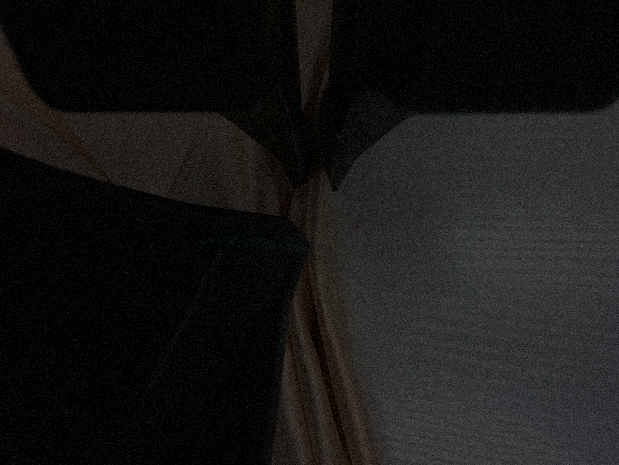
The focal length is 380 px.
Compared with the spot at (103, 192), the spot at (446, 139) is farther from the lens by 9 centimeters.
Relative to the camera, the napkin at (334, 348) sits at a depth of 13 centimeters.
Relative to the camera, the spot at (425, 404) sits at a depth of 13 centimeters.
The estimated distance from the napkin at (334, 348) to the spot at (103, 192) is 9 centimeters.
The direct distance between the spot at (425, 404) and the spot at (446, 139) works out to 10 centimeters.
